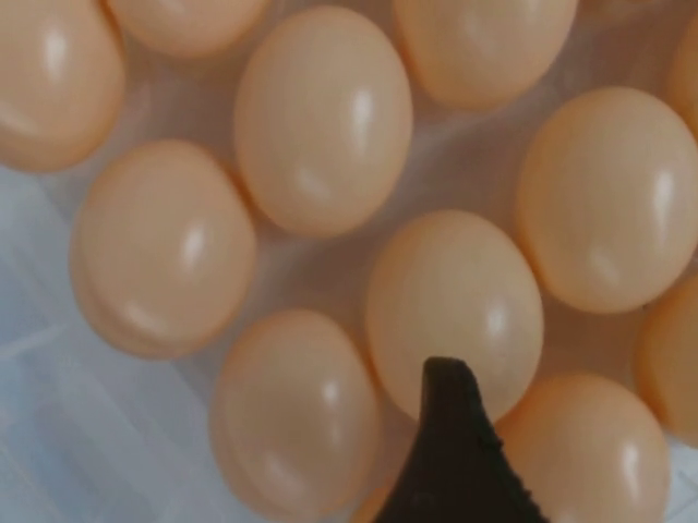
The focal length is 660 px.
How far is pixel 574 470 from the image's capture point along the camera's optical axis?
0.459 feet

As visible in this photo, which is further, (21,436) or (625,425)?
(21,436)

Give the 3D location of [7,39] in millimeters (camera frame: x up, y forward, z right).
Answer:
(48, 141, -73)

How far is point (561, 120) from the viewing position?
5.66 inches

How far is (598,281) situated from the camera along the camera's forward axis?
14.0cm

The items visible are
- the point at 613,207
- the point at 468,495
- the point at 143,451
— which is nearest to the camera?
the point at 468,495

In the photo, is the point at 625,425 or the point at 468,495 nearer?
the point at 468,495

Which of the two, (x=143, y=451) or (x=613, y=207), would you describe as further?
(x=143, y=451)

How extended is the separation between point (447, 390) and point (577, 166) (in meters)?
0.064

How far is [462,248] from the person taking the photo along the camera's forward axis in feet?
0.455

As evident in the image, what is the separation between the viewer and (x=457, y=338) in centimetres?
13.5

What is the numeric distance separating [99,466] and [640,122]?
0.183 metres

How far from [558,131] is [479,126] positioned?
1.12 inches

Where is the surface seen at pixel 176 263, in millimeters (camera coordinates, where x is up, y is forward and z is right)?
(1, 143, -38)

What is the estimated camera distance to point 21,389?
21.2 cm

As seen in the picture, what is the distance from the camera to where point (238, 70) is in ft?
0.562

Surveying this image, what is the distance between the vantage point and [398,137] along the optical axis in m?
0.139

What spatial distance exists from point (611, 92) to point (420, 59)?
0.134 feet

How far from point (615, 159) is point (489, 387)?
0.053 meters

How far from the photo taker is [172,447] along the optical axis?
0.212 m

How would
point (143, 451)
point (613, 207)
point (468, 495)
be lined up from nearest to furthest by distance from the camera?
point (468, 495) < point (613, 207) < point (143, 451)

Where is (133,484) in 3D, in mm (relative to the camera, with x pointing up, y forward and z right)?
(-68, 210, -68)

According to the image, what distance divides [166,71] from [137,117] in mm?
14
